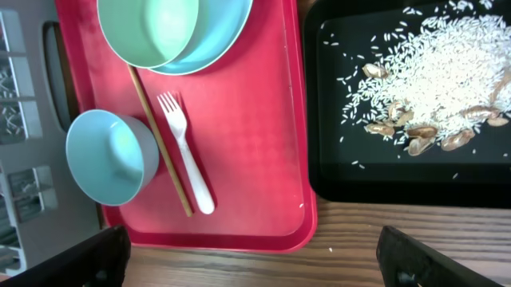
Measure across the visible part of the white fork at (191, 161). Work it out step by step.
Physical size ≈ 16.2 cm
Edge pixels: (166, 92), (211, 213)
Apparent size = √((211 − 166)² + (213 − 92)²) = 129 px
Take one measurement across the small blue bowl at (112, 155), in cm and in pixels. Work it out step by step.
Physical size ≈ 11.5 cm
Edge pixels: (78, 184), (141, 122)
Apparent size = √((141 − 78)² + (184 − 122)²) = 88 px
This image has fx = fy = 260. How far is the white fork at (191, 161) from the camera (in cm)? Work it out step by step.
Distance = focal length × physical size ÷ apparent size = 260 × 16.2 ÷ 129 = 32.7 cm
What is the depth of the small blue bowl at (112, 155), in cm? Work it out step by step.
Distance = focal length × physical size ÷ apparent size = 260 × 11.5 ÷ 88 = 34.0 cm
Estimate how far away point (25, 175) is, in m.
0.31
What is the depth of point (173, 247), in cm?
35.4
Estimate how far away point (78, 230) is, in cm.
37.0
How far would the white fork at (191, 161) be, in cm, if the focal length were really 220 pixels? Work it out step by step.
Distance = focal length × physical size ÷ apparent size = 220 × 16.2 ÷ 129 = 27.6 cm
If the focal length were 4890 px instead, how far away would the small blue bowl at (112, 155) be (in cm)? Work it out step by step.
Distance = focal length × physical size ÷ apparent size = 4890 × 11.5 ÷ 88 = 639.0 cm
